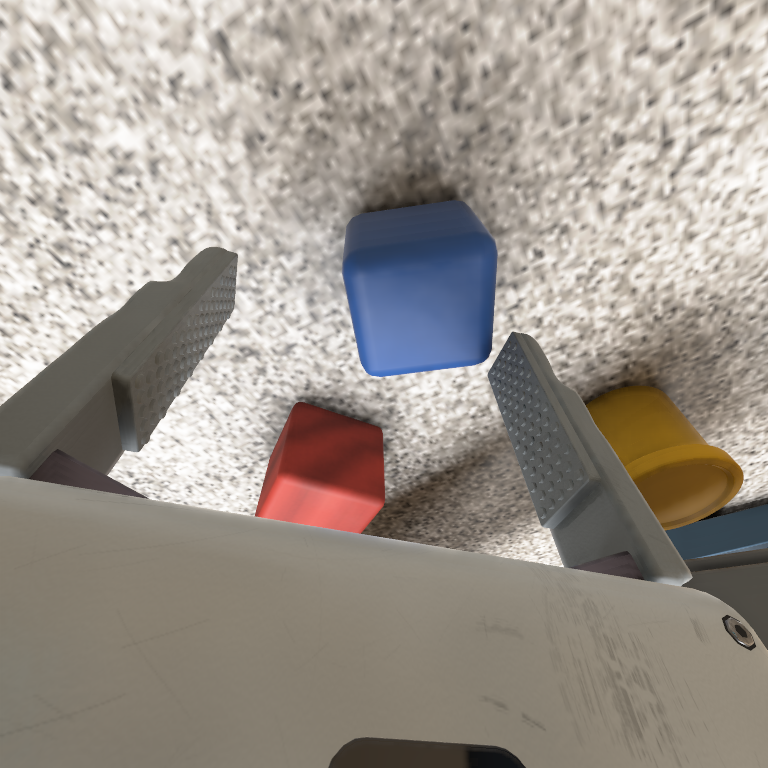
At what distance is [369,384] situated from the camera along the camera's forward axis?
0.23 meters

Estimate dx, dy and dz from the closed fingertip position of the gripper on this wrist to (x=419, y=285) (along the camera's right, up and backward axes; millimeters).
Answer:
(15, 10, 11)

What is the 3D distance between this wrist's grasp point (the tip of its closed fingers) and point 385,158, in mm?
69

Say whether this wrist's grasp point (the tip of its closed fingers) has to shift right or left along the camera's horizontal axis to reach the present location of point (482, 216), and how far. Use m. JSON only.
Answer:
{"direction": "right", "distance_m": 0.047}

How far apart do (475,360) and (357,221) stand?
0.241 ft

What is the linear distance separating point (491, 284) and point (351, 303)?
0.05 metres

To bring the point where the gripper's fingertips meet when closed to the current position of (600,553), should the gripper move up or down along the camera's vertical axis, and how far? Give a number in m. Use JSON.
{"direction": "down", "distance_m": 0.062}

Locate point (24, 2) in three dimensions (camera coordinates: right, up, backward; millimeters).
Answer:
(-118, 125, -126)

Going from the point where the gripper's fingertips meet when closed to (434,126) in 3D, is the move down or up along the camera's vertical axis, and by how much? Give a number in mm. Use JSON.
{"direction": "up", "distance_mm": 77}

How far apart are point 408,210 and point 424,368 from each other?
0.07 metres

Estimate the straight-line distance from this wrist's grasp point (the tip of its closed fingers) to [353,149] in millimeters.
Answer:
71

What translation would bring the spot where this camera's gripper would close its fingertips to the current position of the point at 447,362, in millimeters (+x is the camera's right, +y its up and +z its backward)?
(28, -15, -10)

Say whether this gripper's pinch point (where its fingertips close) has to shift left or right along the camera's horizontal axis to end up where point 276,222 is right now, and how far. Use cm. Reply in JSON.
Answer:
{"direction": "left", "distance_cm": 4.5}

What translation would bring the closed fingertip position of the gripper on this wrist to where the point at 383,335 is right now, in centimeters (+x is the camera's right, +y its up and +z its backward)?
(0.3, -0.6, -0.1)

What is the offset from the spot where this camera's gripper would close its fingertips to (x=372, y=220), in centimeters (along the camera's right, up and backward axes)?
(-0.2, 4.1, -0.9)

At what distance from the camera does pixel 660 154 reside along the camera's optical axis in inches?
6.26

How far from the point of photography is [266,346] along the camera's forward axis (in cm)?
21.2

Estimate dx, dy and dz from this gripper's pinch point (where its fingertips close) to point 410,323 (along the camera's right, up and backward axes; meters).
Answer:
(0.013, -0.002, 0.002)

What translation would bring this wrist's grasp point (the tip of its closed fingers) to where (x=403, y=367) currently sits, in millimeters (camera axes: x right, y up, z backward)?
(11, -17, -11)

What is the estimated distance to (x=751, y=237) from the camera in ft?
0.60
